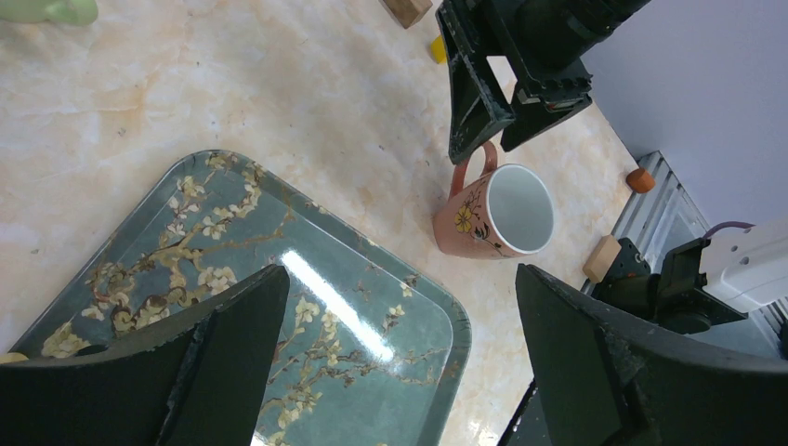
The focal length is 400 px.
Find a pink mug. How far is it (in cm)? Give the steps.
Location: (513, 197)
Edges: (450, 189), (552, 234)
Apparent span = sqrt((552 - 450)^2 + (234 - 189)^2) = 111 px
True span ≈ 11.2 cm
Distance = focal length * true span / apparent span = 400 * 11.2 / 111 = 40.4 cm
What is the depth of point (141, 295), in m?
0.283
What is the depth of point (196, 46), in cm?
34.6
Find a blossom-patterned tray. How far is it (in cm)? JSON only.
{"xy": [370, 358], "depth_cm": 35.6}
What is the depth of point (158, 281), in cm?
29.0
